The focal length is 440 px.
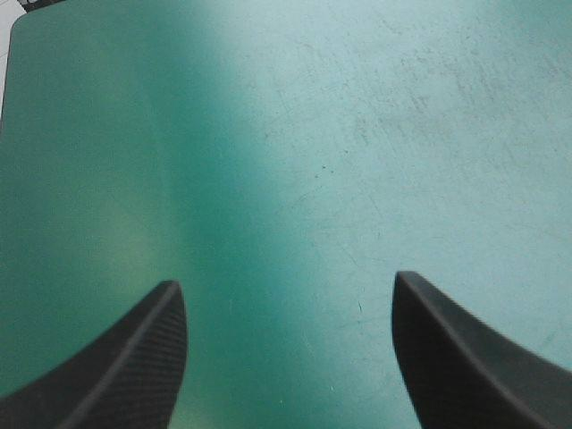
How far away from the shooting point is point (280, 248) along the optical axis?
0.424m

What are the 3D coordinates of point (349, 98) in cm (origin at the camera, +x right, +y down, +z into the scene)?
(7.6, -10.6, 49.8)

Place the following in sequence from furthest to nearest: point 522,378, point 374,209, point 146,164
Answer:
1. point 146,164
2. point 374,209
3. point 522,378

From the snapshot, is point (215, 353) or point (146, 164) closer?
point (215, 353)

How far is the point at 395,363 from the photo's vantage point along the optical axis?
0.358 metres

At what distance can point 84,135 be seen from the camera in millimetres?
542

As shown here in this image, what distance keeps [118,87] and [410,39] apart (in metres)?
0.368

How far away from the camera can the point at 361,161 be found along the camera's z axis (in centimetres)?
45.6

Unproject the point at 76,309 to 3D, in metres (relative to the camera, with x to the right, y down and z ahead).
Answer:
(-0.198, 0.113, 0.430)

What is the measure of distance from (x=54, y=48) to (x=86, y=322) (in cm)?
41.4

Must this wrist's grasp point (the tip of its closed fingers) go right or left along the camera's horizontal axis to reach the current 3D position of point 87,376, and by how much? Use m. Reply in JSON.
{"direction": "left", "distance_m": 0.034}

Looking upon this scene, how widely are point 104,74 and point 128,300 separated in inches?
12.61

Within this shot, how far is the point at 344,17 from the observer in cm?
56.4

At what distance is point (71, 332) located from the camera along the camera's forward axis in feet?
1.375

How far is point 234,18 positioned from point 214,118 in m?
0.170

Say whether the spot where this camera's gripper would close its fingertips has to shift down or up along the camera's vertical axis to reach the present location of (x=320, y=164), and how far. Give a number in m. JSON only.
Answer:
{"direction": "up", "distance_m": 0.061}

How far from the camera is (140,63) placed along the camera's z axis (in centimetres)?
58.8

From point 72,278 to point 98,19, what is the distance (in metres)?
0.400

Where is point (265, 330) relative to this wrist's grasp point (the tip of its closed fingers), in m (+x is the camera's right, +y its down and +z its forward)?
(-0.016, 0.090, 0.269)

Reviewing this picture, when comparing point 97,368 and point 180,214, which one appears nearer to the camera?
point 97,368

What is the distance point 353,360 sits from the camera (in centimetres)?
36.5

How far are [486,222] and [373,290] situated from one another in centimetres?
12.1

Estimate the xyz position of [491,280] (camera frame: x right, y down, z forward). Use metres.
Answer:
(0.176, 0.074, 0.376)

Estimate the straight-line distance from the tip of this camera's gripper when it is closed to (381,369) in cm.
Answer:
27.4

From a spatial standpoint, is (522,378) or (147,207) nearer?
(522,378)

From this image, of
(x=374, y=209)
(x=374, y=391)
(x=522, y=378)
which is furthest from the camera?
(x=374, y=209)

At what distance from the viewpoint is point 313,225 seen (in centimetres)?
43.0
